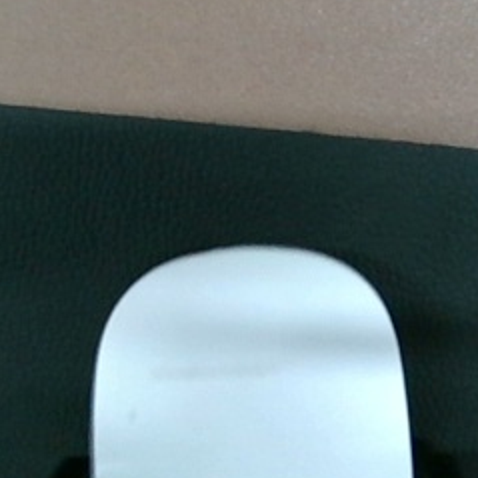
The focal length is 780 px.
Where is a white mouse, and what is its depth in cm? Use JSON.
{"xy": [253, 427], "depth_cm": 14.1}
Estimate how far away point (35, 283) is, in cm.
15.5
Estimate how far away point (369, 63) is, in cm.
14.6
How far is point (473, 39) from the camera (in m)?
0.144
